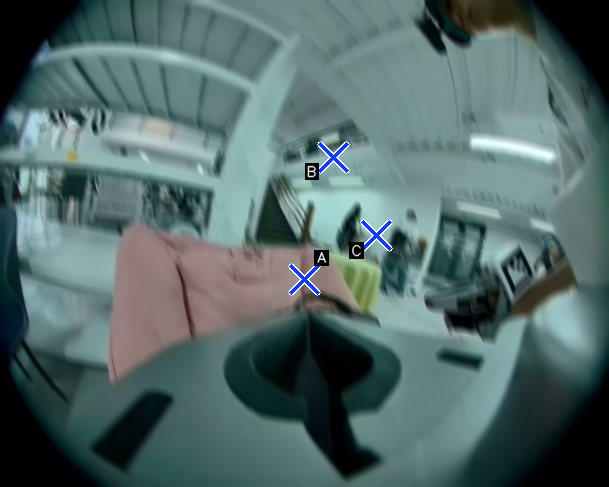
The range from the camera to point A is 0.51m.
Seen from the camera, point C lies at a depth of 3.68m.
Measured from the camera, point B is 3.50m away.
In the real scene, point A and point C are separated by 3.71m, point to point.
